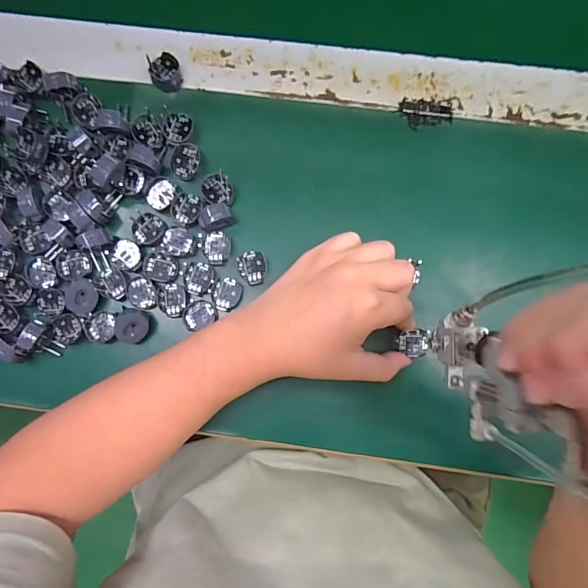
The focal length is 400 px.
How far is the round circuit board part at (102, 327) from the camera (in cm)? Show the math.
Edge pixels: (100, 311), (100, 343)
Actual span ≈ 2.8 cm
Span in pixels = 343 − 311 = 32 px
Distance = focal length × actual span ÷ span in pixels = 400 × 2.8 ÷ 32 = 35.0 cm
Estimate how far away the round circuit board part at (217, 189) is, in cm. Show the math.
Edge pixels: (220, 171), (219, 204)
Actual span ≈ 2.8 cm
Span in pixels = √((220 − 219)² + (204 − 171)²) = 33 px
Distance = focal length × actual span ÷ span in pixels = 400 × 2.8 ÷ 33 = 33.9 cm
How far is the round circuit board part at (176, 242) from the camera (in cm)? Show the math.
Edge pixels: (160, 243), (196, 243)
Actual span ≈ 3.0 cm
Span in pixels = 196 − 160 = 36 px
Distance = focal length × actual span ÷ span in pixels = 400 × 3.0 ÷ 36 = 33.3 cm
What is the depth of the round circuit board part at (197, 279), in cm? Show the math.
Edge pixels: (199, 261), (199, 296)
Actual span ≈ 2.9 cm
Span in pixels = 296 − 261 = 35 px
Distance = focal length × actual span ÷ span in pixels = 400 × 2.9 ÷ 35 = 33.1 cm
